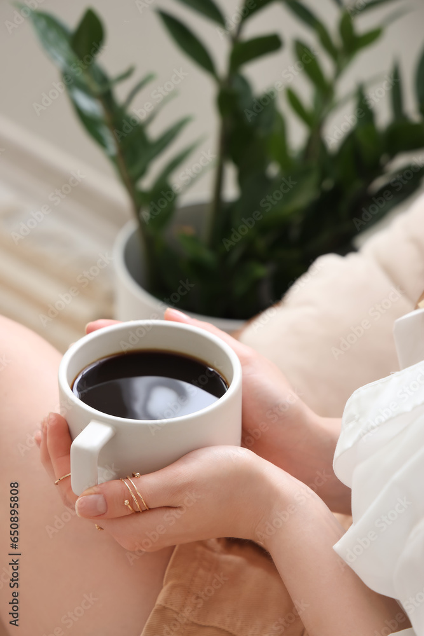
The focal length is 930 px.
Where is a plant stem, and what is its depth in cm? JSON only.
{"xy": [221, 163], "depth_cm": 86.7}
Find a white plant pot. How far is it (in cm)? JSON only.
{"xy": [136, 282], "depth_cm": 96.7}
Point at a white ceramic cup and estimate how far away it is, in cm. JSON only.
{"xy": [145, 437], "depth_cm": 43.6}
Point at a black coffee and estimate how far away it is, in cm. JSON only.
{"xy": [149, 385], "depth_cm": 48.3}
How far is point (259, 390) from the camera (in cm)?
53.9
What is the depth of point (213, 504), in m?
0.472
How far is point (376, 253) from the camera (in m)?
0.677
